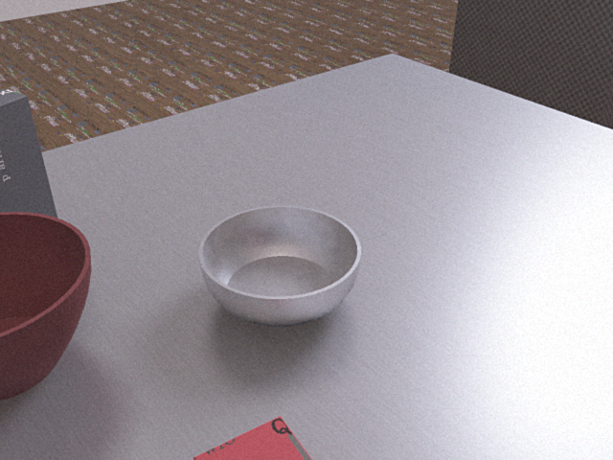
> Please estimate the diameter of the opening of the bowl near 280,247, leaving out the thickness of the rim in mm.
97 millimeters.
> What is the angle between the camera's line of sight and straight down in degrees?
57°.
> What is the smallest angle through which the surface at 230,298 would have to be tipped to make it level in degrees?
86°.
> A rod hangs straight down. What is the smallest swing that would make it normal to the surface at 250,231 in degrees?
74°.
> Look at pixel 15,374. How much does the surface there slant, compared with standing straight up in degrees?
26°.
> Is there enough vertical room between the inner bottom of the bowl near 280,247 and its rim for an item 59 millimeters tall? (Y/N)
N.
